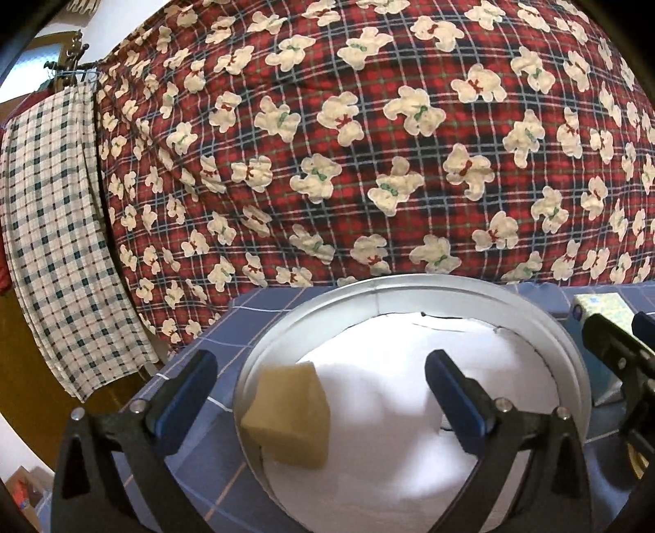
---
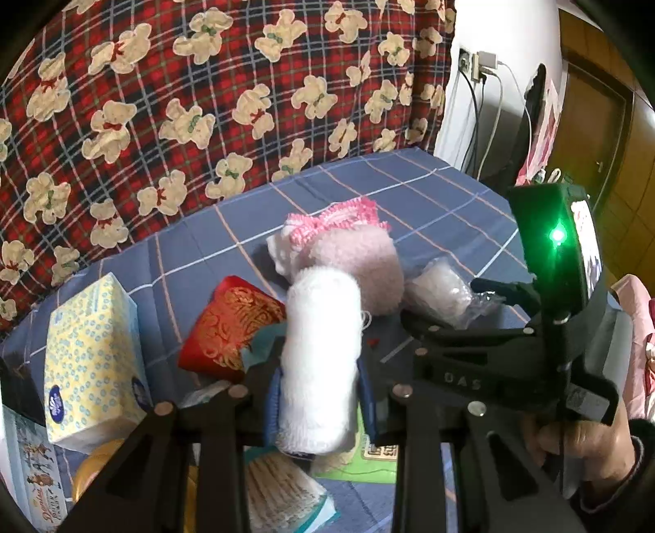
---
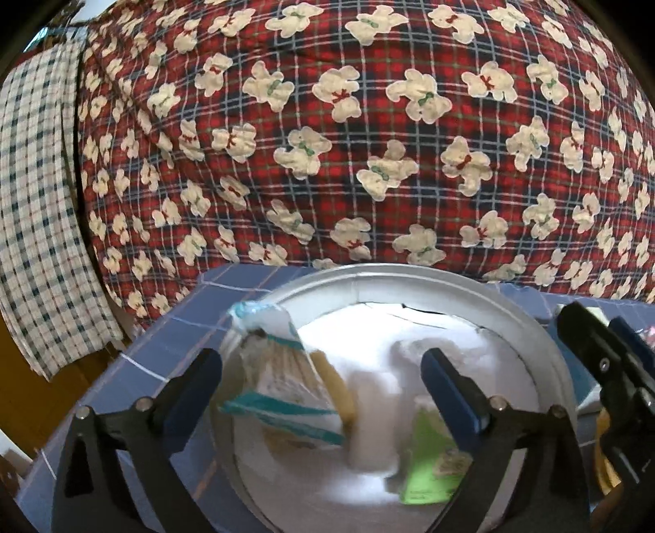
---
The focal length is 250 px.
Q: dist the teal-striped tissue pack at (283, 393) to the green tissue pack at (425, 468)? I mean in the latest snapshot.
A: Around 9.2 cm.
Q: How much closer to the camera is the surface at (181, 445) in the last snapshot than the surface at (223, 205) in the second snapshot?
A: 25.2 cm.
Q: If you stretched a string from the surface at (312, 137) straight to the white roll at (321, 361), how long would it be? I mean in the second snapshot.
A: Around 36.4 cm.
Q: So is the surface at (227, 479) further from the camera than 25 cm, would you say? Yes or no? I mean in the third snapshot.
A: No.
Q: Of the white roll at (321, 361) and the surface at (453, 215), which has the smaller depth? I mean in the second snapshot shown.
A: The white roll at (321, 361).
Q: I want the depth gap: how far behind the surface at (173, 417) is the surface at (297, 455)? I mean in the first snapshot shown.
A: Around 6.9 cm.
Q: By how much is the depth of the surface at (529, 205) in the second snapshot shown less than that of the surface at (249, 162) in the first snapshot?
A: 27.1 cm.
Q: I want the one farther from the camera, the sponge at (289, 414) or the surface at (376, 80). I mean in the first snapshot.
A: The surface at (376, 80).
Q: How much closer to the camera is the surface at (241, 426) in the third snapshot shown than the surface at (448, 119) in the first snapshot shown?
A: 7.1 cm.
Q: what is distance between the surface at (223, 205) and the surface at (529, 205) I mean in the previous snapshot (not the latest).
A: Around 33.3 cm.
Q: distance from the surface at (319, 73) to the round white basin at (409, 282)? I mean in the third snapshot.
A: Around 27.6 cm.
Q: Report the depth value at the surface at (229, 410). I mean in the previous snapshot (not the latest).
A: Around 6.7 cm.
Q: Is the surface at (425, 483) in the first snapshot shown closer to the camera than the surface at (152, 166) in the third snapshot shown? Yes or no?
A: Yes.
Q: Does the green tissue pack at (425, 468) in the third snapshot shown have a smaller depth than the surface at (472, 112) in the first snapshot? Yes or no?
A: Yes.
